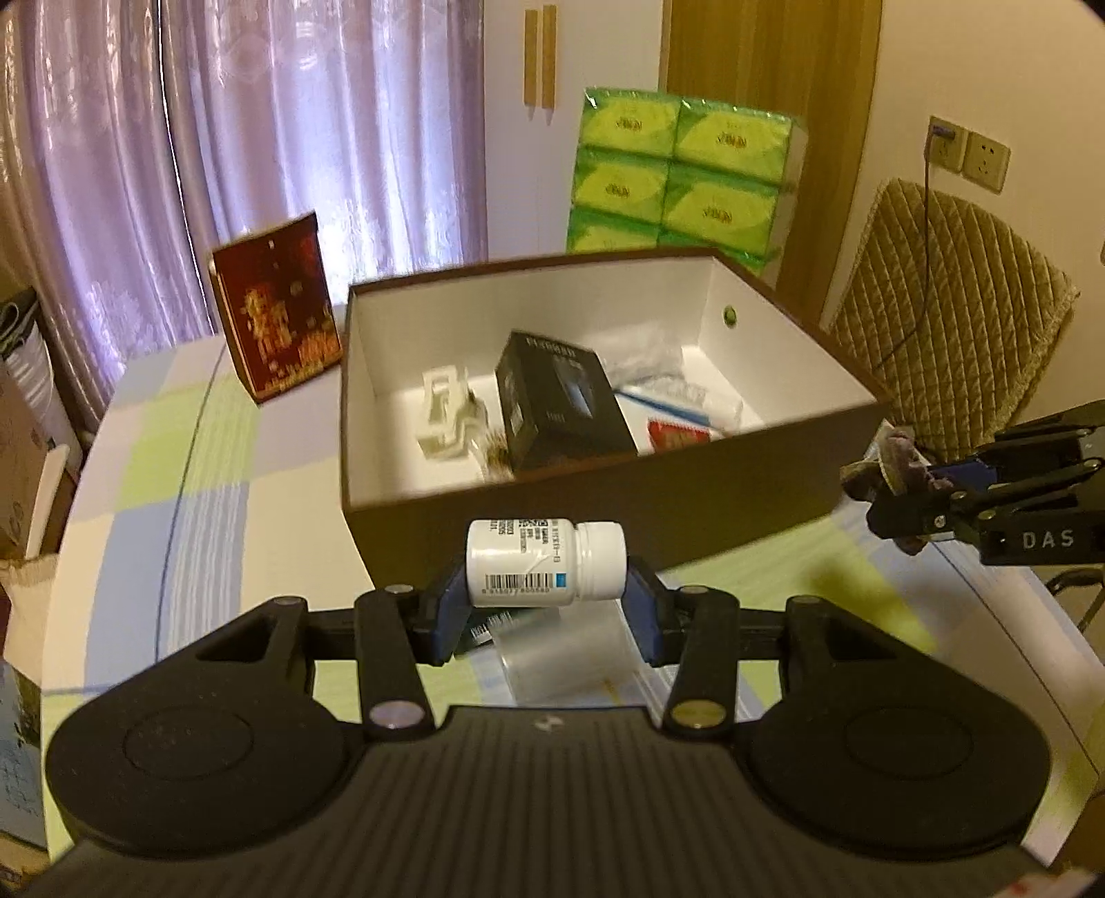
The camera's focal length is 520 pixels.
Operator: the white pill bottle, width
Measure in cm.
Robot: 2.6 cm
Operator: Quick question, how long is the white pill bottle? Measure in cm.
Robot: 4.5 cm
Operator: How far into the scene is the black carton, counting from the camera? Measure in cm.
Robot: 35.7 cm
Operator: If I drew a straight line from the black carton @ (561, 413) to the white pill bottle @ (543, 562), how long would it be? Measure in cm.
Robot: 22.2 cm
